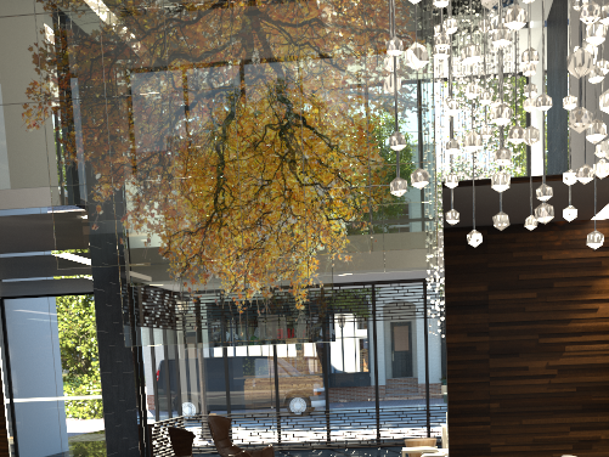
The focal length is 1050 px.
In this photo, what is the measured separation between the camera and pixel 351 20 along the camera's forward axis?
25.4 feet

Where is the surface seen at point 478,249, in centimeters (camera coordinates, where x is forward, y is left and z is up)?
(1128, -180, -22)

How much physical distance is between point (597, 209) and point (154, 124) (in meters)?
4.66

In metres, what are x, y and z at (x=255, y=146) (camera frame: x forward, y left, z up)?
(7.74, 0.33, 0.53)

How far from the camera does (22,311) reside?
18258 millimetres

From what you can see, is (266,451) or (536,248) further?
(536,248)

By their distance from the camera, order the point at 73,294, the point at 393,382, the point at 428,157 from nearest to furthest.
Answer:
the point at 428,157
the point at 393,382
the point at 73,294

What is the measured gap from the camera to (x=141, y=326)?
7.71 meters

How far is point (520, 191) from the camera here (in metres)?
9.13

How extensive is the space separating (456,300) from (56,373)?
912 centimetres

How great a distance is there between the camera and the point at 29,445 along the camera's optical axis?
59.1 ft

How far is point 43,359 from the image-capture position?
59.5 feet

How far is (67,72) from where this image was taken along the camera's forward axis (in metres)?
7.97

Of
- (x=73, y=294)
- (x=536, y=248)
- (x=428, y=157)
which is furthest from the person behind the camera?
(x=73, y=294)

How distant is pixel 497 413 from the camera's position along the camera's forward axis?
11.1 m

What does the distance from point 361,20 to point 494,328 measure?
14.6ft

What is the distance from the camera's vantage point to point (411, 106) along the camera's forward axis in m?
7.64

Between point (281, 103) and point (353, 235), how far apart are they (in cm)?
100

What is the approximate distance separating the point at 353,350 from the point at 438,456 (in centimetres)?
108

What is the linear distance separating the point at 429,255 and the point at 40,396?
11383 millimetres

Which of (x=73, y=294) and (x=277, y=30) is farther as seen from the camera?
(x=73, y=294)

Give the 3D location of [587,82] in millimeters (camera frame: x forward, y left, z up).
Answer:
(8439, -2103, 1032)

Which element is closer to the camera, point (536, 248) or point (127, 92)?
point (127, 92)
